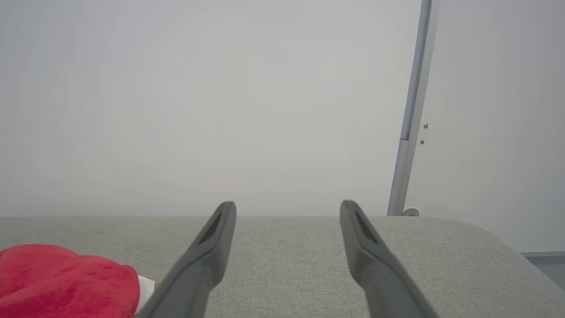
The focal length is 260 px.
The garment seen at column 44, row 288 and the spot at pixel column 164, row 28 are 46 centimetres apart.
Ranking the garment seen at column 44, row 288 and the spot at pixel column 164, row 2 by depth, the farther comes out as the spot at pixel column 164, row 2.
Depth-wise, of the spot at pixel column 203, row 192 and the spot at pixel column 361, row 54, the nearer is the spot at pixel column 361, row 54.
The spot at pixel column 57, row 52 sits 50 centimetres from the camera.
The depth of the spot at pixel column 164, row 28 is 49 centimetres.
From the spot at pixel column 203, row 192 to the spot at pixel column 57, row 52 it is 40 centimetres.
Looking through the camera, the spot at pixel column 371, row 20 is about 49 centimetres away.
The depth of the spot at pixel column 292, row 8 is 48 centimetres.
